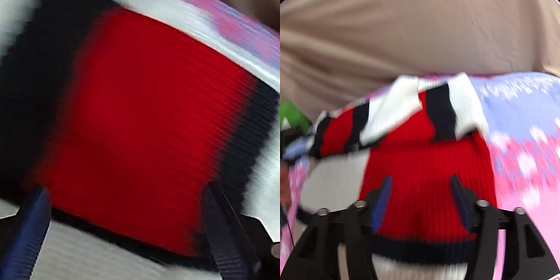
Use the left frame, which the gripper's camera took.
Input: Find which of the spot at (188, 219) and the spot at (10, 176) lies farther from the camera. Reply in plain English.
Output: I think the spot at (188, 219).
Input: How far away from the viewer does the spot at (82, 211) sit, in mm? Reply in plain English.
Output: 171 millimetres from the camera.
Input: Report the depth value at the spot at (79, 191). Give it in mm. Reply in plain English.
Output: The spot at (79, 191) sits about 173 millimetres away.
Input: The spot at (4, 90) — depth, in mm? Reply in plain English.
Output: It's about 167 millimetres away.
